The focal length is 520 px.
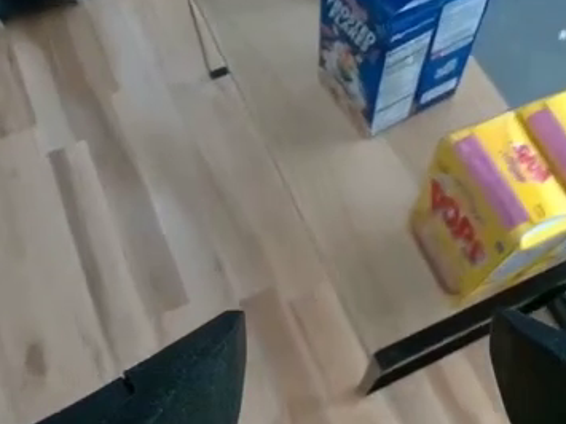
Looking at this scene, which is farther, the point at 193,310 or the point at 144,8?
the point at 144,8

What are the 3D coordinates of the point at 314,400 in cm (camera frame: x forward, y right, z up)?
(47.2, 3.0, -17.6)

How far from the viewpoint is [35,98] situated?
0.64m

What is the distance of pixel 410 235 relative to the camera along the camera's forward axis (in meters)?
0.38

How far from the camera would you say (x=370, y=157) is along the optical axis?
1.339 feet

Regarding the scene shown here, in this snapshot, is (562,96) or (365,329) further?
(365,329)

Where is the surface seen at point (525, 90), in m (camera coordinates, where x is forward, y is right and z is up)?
(1.640, 0.789, 0.397)

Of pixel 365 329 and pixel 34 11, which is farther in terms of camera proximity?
pixel 34 11

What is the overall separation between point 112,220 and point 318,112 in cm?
26.5

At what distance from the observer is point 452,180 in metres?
0.28

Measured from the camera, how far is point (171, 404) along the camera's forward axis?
2.70 inches

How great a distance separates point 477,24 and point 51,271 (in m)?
0.46

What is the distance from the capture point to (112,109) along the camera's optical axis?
62.6 centimetres

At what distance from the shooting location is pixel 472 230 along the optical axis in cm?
28.3

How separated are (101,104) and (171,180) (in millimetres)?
138

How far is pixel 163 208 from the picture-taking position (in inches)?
22.31

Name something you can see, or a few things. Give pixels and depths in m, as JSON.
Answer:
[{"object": "blue box", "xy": [404, 26], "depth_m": 0.315}, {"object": "yellow boxes", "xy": [525, 193], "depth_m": 0.250}]

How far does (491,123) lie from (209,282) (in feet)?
1.11
